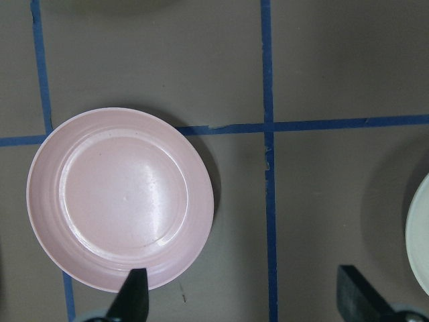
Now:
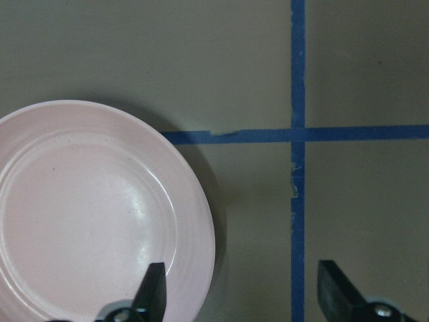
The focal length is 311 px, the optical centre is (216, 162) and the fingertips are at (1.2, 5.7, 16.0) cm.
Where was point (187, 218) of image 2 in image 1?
[194, 186]
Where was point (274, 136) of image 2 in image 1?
[252, 128]
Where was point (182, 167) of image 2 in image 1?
[190, 151]
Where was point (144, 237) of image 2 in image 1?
[164, 200]
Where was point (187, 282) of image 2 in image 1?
[195, 230]
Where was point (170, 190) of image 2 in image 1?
[182, 167]
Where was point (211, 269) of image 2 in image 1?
[212, 220]
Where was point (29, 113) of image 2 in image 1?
[83, 117]
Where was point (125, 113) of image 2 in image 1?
[149, 114]
